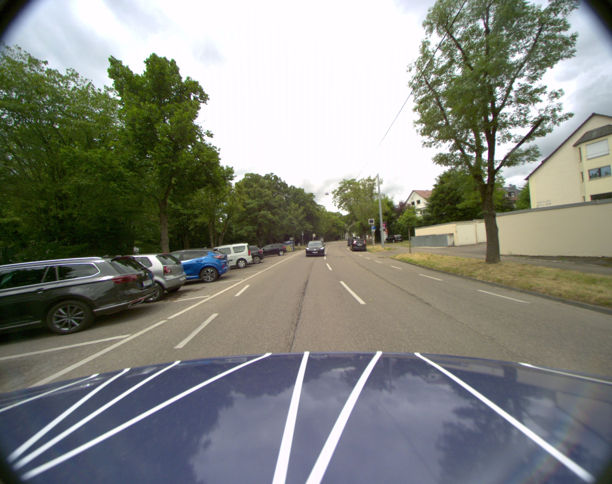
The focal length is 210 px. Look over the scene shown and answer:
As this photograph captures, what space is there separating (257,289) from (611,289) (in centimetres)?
924

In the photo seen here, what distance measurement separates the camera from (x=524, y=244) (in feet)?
38.1

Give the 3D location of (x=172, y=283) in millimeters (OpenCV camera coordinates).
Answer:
(-4126, 1182, 6575)

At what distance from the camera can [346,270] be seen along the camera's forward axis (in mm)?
11672

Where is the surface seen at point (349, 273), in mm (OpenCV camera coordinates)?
(2125, 1426, 10747)

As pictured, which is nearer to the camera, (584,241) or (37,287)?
(37,287)

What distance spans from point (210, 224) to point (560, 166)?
40271mm

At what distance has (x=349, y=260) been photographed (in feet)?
54.7

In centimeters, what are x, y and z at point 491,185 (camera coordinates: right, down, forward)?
(687, -219, 801)

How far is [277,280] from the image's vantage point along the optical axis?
920 cm

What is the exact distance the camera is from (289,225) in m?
38.3

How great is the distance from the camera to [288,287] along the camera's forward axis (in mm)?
7836

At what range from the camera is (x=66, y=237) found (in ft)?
41.6

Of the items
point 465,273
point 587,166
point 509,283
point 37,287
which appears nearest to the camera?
point 37,287

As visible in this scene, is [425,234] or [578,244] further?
[425,234]

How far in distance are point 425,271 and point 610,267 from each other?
587cm

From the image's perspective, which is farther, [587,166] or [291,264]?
[587,166]

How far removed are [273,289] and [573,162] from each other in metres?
37.1

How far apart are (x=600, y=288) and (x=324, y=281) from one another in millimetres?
7304

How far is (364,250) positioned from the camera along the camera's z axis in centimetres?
2815

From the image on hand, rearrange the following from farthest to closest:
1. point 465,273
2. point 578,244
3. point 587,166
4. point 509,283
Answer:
point 587,166 > point 578,244 > point 465,273 > point 509,283

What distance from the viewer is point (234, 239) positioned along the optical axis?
48453 millimetres

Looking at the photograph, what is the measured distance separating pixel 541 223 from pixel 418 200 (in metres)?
47.9
